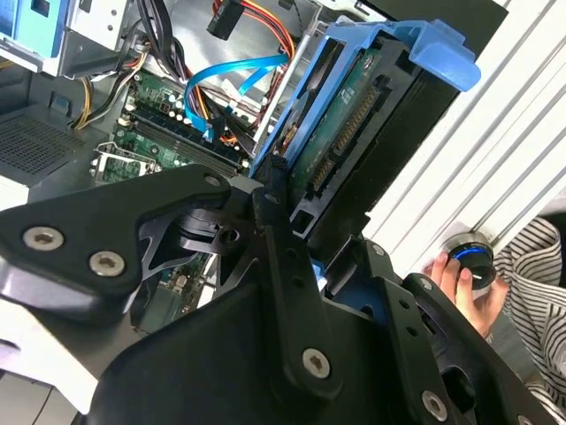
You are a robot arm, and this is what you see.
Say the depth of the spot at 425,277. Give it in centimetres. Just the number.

12.3

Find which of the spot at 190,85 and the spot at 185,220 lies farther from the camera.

spot at 190,85

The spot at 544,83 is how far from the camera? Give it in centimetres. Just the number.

39.2

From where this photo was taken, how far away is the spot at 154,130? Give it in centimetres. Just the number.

40.4

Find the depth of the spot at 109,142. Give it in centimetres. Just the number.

40.5

